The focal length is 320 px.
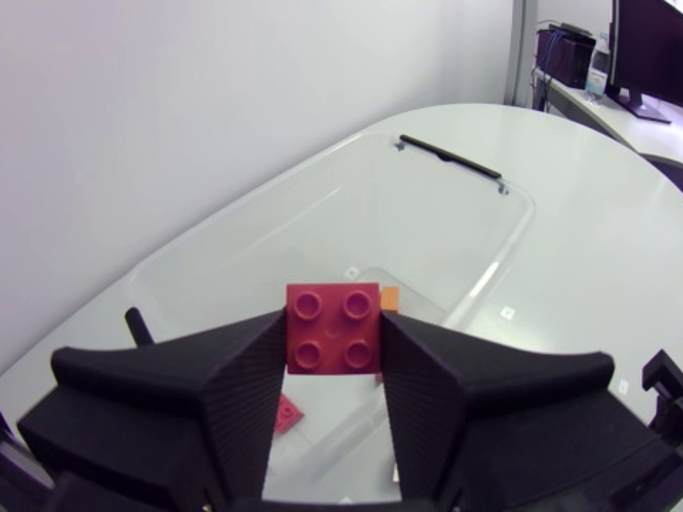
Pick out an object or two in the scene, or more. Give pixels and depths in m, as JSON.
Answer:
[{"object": "red duplo brick", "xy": [333, 330], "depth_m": 0.101}]

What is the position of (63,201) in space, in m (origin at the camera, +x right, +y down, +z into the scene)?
(-0.394, -0.069, 0.327)

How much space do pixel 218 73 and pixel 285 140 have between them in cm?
19.4

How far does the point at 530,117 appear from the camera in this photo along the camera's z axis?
713mm

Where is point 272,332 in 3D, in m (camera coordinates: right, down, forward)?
(-0.018, 0.021, 0.084)

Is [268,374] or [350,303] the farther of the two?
[350,303]

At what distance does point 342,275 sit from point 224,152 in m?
0.292

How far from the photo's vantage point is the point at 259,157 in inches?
21.95

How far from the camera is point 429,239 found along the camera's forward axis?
13.32 inches

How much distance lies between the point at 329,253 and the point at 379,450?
0.869 ft

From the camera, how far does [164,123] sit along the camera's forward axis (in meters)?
0.395

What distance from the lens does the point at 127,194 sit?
40.4 centimetres

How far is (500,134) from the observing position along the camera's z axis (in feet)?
2.129

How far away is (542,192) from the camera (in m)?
0.497

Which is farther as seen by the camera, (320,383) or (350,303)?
(320,383)

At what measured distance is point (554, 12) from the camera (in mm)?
1055

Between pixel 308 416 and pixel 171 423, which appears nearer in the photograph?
pixel 171 423

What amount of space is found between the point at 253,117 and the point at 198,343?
1.724 feet
